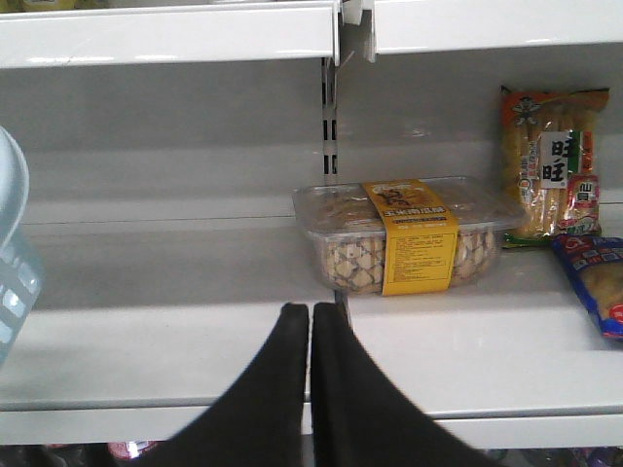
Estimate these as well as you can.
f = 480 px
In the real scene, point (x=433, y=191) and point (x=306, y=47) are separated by 32.2 cm, point to point.
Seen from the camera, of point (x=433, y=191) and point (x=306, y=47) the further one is point (x=433, y=191).
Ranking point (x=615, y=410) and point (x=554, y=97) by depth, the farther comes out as point (x=554, y=97).
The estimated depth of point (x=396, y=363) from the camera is 42.8 cm.
